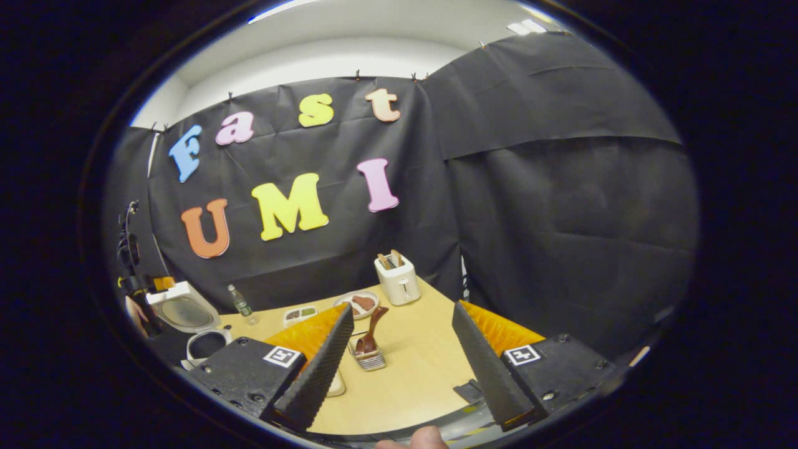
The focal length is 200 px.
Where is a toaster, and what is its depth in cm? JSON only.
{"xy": [397, 279], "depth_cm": 69.4}
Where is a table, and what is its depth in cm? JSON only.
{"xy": [411, 374], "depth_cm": 37.8}
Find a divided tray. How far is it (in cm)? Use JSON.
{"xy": [299, 313], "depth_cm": 71.4}
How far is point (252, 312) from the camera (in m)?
0.63
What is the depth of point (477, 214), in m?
1.07
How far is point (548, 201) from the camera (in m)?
0.70
